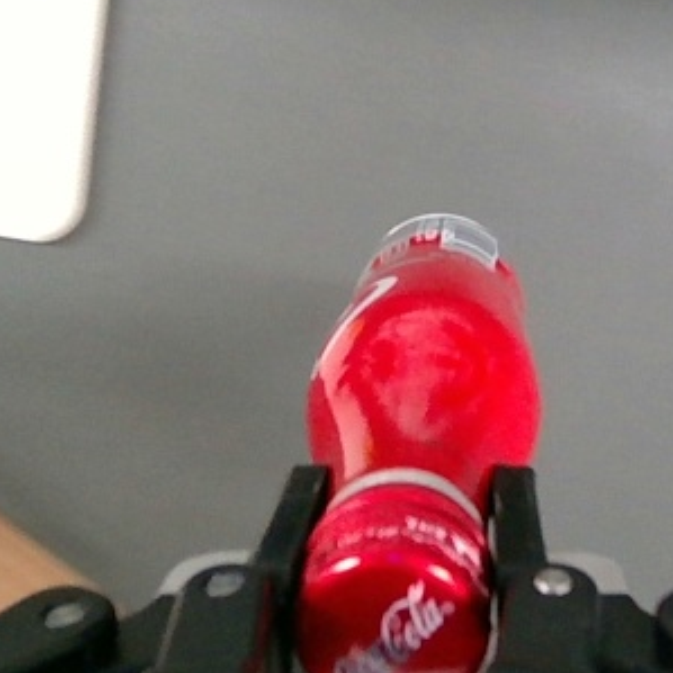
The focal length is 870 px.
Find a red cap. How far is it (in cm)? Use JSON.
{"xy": [395, 575], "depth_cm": 11.1}
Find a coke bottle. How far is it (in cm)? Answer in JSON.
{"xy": [426, 386], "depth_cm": 15.8}
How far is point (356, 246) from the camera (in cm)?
60.5
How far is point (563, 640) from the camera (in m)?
0.096
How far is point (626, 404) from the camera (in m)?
0.608
